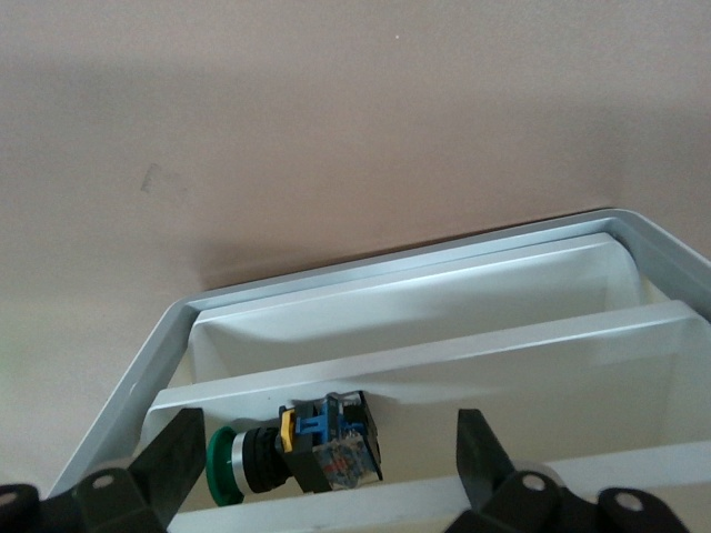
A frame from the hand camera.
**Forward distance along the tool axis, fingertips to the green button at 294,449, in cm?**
2.5 centimetres.

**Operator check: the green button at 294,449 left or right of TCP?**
Left.

